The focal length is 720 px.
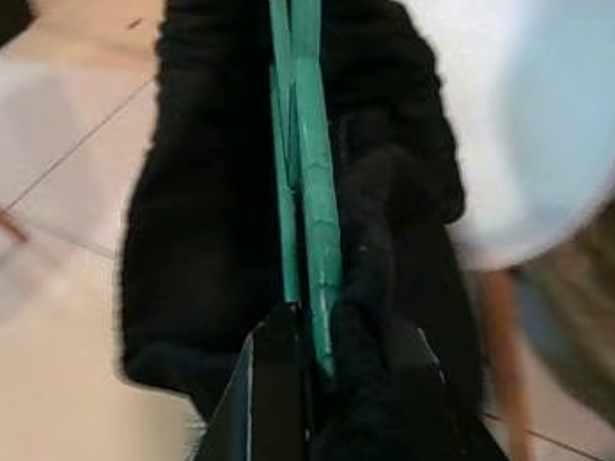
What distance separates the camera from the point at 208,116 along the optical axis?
161mm

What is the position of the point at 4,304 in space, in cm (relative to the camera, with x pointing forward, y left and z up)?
(107.0, 46.3, -11.2)

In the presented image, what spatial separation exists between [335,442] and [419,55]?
0.118m

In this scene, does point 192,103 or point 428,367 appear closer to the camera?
point 428,367

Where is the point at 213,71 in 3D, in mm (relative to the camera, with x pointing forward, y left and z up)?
(164, 22, 36)

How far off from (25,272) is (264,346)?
111.7 centimetres

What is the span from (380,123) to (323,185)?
0.193 ft

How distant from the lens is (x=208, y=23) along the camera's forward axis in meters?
0.167

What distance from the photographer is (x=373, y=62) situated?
16.5 centimetres

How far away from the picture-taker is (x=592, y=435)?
89.1 cm

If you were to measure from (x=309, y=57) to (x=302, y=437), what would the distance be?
2.57 inches

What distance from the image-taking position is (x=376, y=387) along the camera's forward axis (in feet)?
0.262

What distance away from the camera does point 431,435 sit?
7.5cm

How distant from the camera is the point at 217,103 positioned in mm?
162

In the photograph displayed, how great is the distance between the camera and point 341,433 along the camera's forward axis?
0.248 feet

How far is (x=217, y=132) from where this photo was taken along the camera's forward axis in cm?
16.1

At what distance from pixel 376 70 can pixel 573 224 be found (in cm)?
39.3

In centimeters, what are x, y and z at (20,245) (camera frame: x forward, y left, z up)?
(115.0, 47.1, -2.4)
